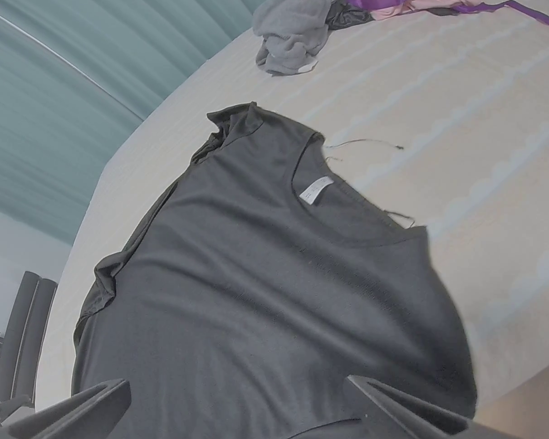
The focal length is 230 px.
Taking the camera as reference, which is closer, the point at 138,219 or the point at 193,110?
the point at 138,219

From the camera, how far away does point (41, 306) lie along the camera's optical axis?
4.458ft

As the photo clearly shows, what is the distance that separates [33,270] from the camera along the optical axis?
1.460 meters

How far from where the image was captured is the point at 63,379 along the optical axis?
1.049ft

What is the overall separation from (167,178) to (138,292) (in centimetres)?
26.4

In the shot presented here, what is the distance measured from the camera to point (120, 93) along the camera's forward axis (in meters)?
1.288

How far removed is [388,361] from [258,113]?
361 mm

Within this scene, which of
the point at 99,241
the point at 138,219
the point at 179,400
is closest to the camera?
the point at 179,400

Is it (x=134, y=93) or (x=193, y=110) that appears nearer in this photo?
(x=193, y=110)

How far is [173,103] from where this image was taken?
3.073 feet

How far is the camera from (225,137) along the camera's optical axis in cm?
40.0

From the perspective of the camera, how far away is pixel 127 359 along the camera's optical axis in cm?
24.4

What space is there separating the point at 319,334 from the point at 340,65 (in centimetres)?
40.3

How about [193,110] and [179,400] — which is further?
[193,110]

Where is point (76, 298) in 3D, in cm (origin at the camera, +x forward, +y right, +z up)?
(47.6, -54.3, -19.9)

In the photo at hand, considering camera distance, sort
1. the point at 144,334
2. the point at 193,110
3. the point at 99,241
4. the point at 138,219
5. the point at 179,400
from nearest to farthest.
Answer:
the point at 179,400 → the point at 144,334 → the point at 138,219 → the point at 99,241 → the point at 193,110

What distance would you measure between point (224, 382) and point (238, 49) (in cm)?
105.1

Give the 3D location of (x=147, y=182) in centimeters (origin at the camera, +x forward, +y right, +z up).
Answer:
(54.7, -31.7, 10.3)

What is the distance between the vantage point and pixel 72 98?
1168mm

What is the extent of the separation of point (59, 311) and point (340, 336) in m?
0.863

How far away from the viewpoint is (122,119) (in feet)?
4.622

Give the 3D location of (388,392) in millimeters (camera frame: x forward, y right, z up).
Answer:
(68, 45, -60)

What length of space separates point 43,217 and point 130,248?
7.640 ft
